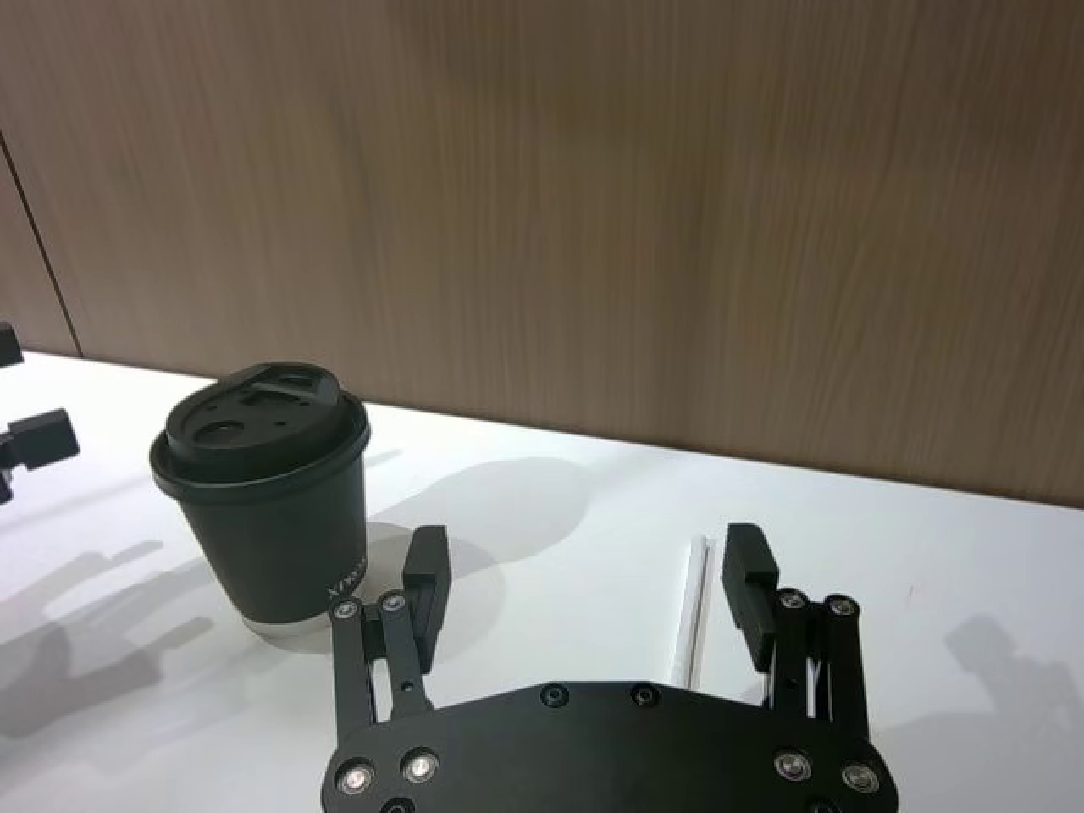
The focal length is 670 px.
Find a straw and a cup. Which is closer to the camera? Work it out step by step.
Straw: at (691, 608), depth ≈ 32.3 cm
Cup: at (273, 493), depth ≈ 25.7 cm
Compare the depths: 25.7 < 32.3
Closer: cup
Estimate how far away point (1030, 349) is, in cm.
35.2
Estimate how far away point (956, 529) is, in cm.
37.2
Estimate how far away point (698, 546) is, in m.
0.361
